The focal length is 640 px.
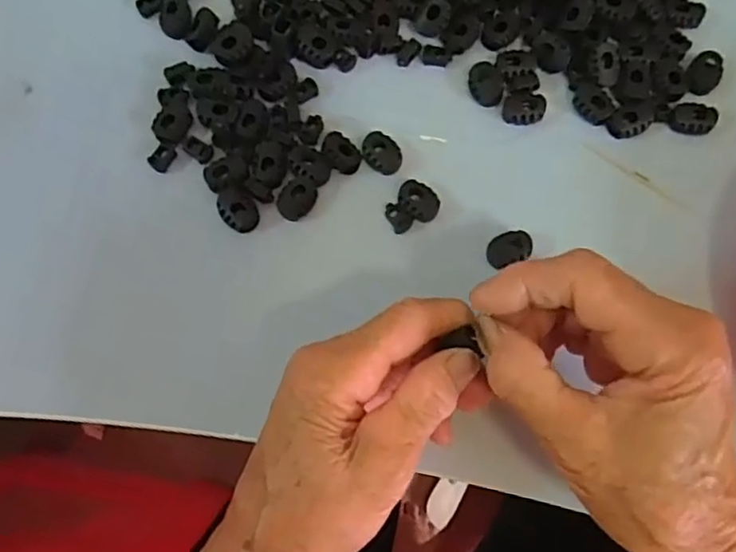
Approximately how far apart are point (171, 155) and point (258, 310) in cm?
9.0

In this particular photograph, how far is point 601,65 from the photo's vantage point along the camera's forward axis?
32.1 cm

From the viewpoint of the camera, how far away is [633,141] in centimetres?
32.1

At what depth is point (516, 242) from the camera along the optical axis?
0.301 m

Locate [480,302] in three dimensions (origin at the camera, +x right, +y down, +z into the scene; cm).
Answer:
(4.2, 1.0, 23.6)

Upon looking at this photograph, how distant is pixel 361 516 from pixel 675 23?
11.57 inches

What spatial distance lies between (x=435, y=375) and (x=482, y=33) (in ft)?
0.651

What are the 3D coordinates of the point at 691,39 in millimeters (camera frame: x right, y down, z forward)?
(170, -124, 329)

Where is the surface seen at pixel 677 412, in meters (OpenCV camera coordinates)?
(0.099, 0.044, 0.201)

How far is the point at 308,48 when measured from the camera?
1.065 ft

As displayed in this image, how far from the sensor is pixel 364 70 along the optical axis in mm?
337

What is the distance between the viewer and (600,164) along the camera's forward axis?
12.62 inches

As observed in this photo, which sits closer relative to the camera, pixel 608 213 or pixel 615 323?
pixel 615 323

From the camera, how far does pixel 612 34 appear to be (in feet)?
1.080

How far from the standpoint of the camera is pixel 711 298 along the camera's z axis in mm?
293

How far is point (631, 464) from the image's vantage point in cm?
20.3

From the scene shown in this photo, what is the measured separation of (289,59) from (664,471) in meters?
0.259

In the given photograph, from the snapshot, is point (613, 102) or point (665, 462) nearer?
point (665, 462)

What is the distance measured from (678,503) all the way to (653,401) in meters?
0.032

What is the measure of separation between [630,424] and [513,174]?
0.154 meters

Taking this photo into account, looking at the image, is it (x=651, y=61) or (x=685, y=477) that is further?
(x=651, y=61)
